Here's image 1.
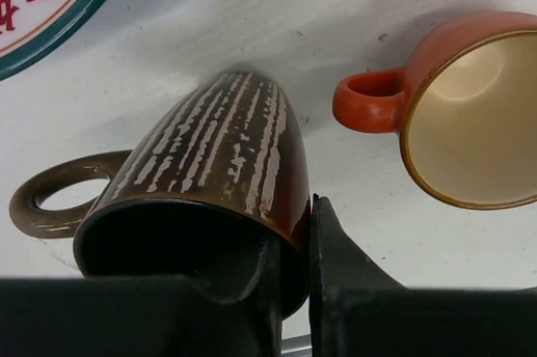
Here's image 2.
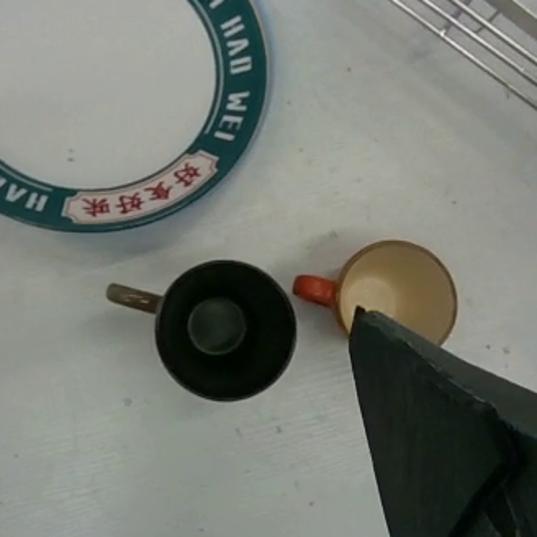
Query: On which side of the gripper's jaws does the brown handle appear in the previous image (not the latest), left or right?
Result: left
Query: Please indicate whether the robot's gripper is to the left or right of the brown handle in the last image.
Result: right
